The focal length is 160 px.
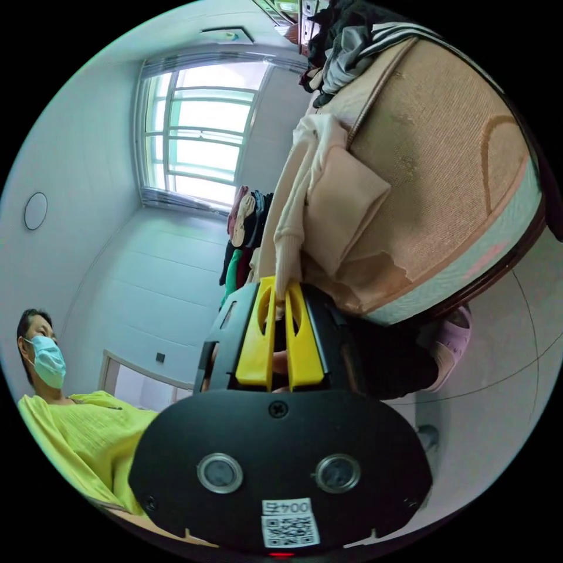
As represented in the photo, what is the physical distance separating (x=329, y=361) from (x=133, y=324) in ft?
8.217

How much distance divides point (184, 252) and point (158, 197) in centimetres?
151.2

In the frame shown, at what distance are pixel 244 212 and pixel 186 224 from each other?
89.17 inches

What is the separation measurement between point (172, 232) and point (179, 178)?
3.419 feet

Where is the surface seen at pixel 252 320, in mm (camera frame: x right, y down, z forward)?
(-14, 18, 84)

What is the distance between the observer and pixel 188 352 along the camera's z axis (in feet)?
5.622

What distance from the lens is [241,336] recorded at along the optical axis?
75mm

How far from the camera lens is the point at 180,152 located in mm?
1930

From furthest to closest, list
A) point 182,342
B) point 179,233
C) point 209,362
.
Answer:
1. point 179,233
2. point 182,342
3. point 209,362

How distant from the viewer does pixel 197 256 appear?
7.745 ft

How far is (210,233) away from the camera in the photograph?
2.644 metres

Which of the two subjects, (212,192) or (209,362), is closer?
(209,362)

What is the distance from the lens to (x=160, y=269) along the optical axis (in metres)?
2.075

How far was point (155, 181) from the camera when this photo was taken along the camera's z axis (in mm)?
2346

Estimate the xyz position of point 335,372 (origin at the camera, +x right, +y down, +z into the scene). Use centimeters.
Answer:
(2.4, 3.6, 6.0)

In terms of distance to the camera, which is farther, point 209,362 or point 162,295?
point 162,295

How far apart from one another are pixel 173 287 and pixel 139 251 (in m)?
1.000

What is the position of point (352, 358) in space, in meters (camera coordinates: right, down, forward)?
(0.034, 0.033, 0.066)

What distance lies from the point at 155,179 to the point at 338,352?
396.6 centimetres

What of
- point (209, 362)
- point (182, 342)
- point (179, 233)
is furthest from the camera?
point (179, 233)

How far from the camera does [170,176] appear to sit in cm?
226.2

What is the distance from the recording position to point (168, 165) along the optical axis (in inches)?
81.98

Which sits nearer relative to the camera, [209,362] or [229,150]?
[209,362]
